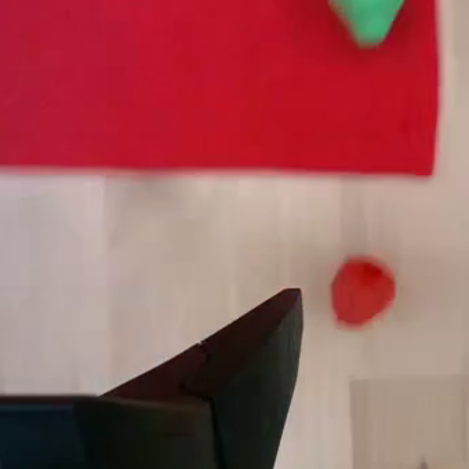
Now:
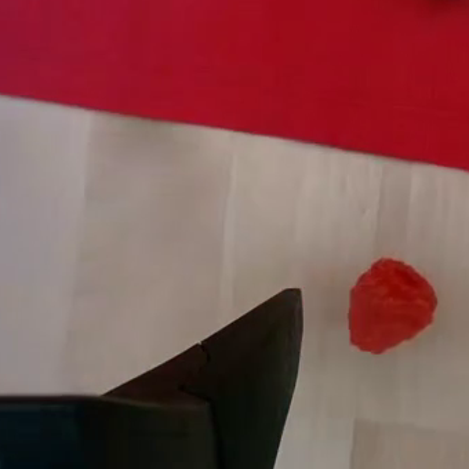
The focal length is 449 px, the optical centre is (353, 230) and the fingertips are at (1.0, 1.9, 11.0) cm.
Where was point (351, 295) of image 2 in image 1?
[332, 288]
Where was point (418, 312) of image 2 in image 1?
[383, 291]
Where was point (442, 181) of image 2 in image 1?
[387, 188]
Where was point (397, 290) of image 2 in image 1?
[368, 280]
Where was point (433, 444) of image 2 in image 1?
[409, 387]
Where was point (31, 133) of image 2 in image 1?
[49, 199]
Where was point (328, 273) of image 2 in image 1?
[310, 267]
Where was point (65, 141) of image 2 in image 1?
[81, 200]
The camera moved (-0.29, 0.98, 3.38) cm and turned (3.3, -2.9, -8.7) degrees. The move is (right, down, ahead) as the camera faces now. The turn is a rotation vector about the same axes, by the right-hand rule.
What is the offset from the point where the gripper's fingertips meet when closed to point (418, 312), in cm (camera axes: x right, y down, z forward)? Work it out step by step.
In image 1: (383, 291)
Lens distortion: small
Without the rotation = (383, 291) rotated by (-3.3, 2.9, 8.7) degrees = (395, 323)
Disparity in x = 395 - 418 = -23 px
Pixels from centre = 395 - 353 = 42 px
Depth = (focal length * move right - pixels from centre * move ahead) / disparity = (449 * (-0.29) - 42 * 3.38) / (-23) = (-130.21 - 141.96) / (-23) = -272.17 / (-23) = 11.8 cm
Right of the camera = (x - centre x) * depth / focal length = (418 - 353) * 11.8 / 449 = 1.7 cm
Down from the camera = (y - centre y) * depth / focal length = (312 - 230) * 11.8 / 449 = 2.2 cm
From the fingertips = (right, down, depth) - fingertips = (1.7, 2.2, 11.8) - (1.0, 1.9, 11.0) = (0.7, 0.3, 0.8) cm
Between the fingers? maybe
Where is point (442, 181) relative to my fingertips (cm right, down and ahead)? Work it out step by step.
In image 1: (387, 188)
Lens distortion: small
Without the rotation = (387, 188) rotated by (-3.3, 2.9, 8.7) degrees = (414, 221)
Disparity in y = 221 - 181 = 40 px
Pixels from centre = 221 - 230 = -9 px
Depth = (focal length * move down - pixels from centre * move ahead) / disparity = (449 * 0.98 - (-9) * 3.38) / 40 = (440.02 - (-30.42)) / 40 = 470.44 / 40 = 11.8 cm
Right of the camera = (x - centre x) * depth / focal length = (442 - 353) * 11.8 / 449 = 2.3 cm
Down from the camera = (y - centre y) * depth / focal length = (181 - 230) * 11.8 / 449 = -1.3 cm
From the fingertips = (right, down, depth) - fingertips = (2.3, -1.3, 11.8) - (1.0, 1.9, 11.0) = (1.3, -3.2, 0.8) cm
Between the fingers? no
